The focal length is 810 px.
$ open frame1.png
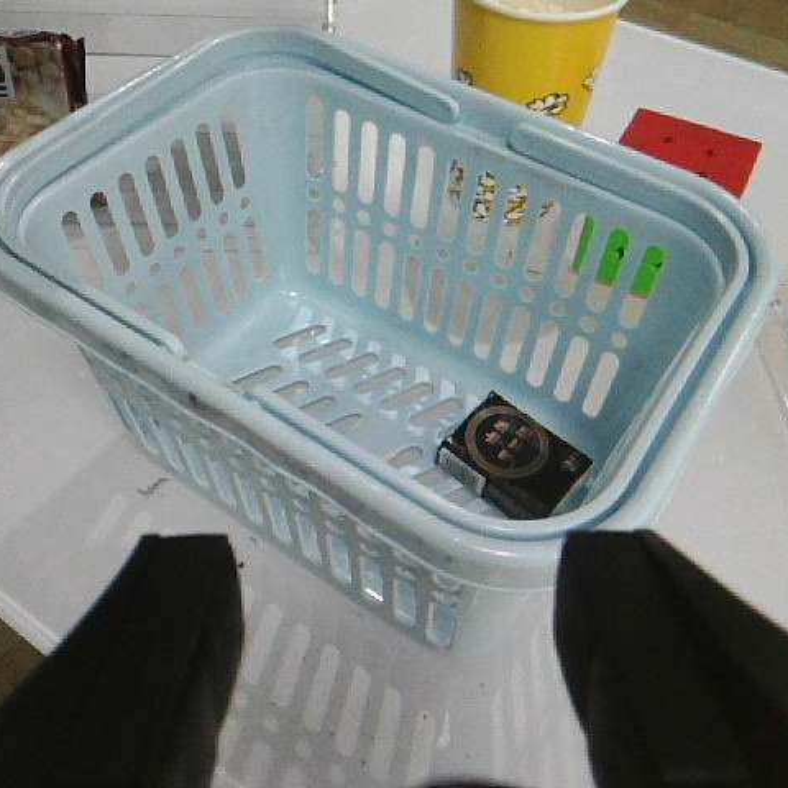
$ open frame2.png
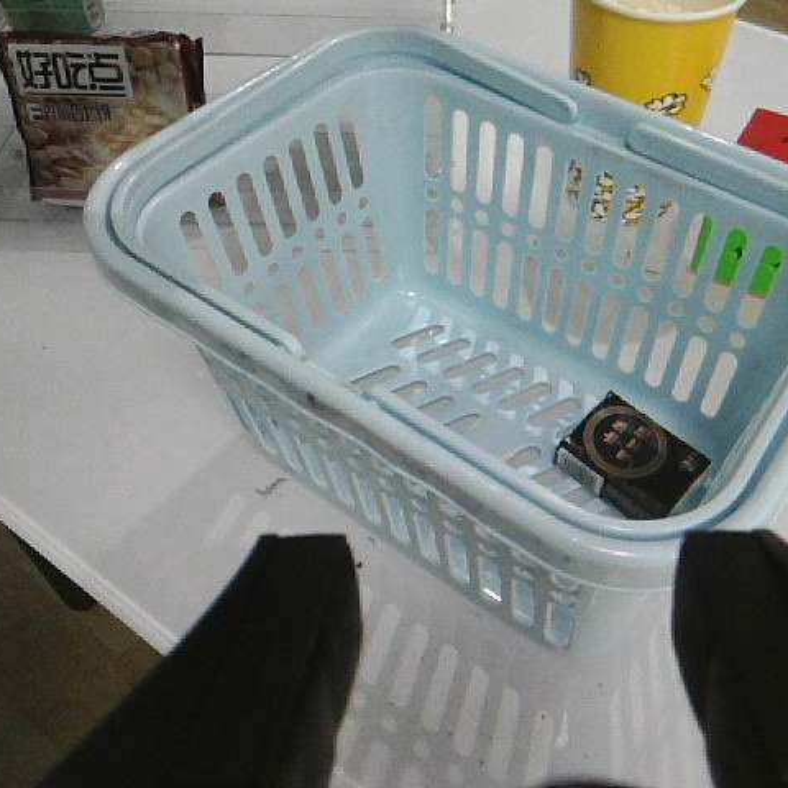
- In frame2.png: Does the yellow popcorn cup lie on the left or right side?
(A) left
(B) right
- (B) right
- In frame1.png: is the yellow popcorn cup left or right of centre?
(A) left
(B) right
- (B) right
